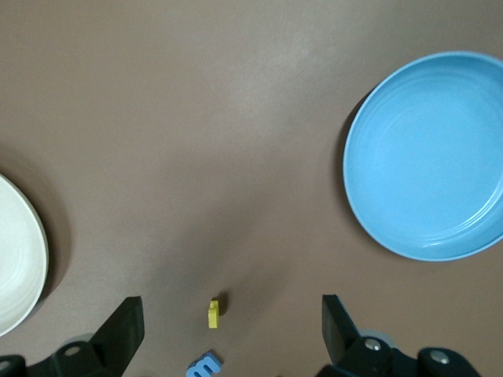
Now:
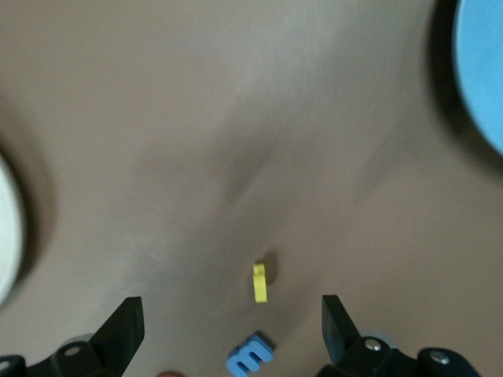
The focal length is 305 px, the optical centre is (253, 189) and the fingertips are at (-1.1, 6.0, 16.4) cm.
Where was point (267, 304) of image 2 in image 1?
[217, 329]
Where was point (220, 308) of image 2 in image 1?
[184, 330]
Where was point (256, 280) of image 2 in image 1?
[210, 312]
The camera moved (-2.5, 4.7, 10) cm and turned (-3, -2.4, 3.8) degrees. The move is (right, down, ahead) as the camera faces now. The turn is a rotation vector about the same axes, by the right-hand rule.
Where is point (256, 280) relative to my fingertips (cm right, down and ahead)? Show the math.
In image 1: (210, 312)
Lens distortion: small
Corrected for the turn = (210, 312) rotated by (3, 2.4, -3.8) degrees = (231, 295)
Shift in x = 231 − 256 = -25 px
Pixels from centre = 231 − 253 = -22 px
Depth = (focal length × move right − pixels from centre × move ahead) / shift = (305 × (-2.5) − (-22) × 10) / (-25) = (-762.5 − (-220)) / (-25) = -542.5 / (-25) = 21.7 cm
Right of the camera = (x − centre x) × depth / focal length = (256 − 253) × 21.7 / 305 = 0.2 cm
Down from the camera = (y − centre y) × depth / focal length = (280 − 189) × 21.7 / 305 = 6.5 cm
From the fingertips = (right, down, depth) − fingertips = (0.2, 6.5, 21.7) − (-1.1, 6.0, 16.4) = (1.3, 0.5, 5.3) cm
If I closed now, would that point be between the fingertips? no
